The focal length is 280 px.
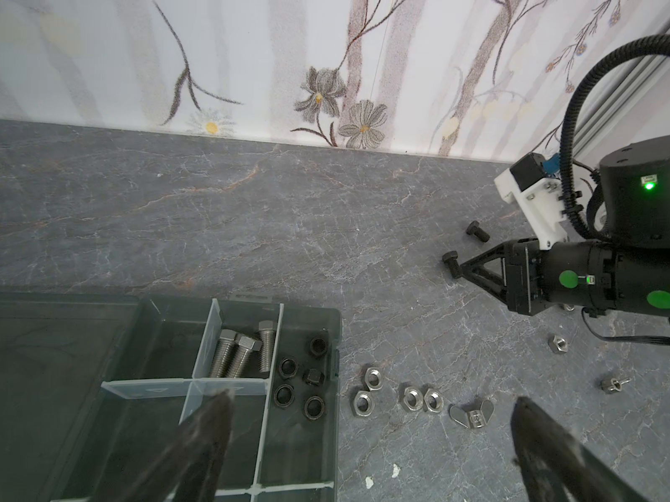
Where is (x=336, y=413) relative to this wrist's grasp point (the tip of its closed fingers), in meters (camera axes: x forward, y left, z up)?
(0.168, 0.008, -0.091)

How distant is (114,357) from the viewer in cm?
27.2

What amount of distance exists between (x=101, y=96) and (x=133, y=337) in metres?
0.392

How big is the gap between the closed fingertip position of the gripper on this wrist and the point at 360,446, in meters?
0.245

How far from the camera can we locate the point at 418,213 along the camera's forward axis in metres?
0.503

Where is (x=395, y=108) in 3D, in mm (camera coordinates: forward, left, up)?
(562, -127, 274)

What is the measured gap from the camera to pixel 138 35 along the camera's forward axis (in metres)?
0.428

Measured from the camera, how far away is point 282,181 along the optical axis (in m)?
0.489

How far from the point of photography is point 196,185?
17.78 inches

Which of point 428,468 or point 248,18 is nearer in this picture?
point 428,468

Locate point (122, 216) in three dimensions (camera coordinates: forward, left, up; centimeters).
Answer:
(40.3, 27.1, 4.2)

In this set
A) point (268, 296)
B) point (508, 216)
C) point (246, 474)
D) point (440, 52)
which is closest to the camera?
point (246, 474)

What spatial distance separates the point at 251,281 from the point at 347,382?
0.553ft

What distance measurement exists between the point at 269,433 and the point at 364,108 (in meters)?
0.522

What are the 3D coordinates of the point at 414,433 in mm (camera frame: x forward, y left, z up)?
(307, -90, -191)

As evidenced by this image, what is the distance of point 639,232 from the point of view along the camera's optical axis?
6.64 inches

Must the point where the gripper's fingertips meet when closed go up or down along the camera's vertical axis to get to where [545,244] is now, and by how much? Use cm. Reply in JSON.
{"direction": "up", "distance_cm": 5.5}

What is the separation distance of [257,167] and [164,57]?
19.0 centimetres

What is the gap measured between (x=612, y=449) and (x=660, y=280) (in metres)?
0.300

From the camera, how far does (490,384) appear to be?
13.72 inches

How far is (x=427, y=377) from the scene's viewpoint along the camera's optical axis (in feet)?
1.125

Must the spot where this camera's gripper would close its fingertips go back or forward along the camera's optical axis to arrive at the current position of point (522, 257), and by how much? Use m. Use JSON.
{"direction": "forward", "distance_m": 0.151}

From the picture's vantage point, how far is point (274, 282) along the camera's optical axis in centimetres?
38.3

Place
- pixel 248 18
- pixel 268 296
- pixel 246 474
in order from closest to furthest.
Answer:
pixel 246 474
pixel 268 296
pixel 248 18

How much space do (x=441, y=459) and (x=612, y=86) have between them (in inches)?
33.24

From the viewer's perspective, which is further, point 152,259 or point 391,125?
point 391,125

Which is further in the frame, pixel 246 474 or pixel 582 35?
pixel 582 35
